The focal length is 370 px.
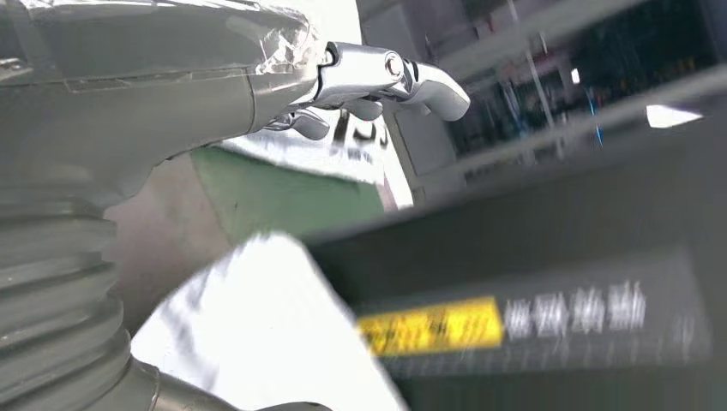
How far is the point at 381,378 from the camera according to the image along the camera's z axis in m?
0.233
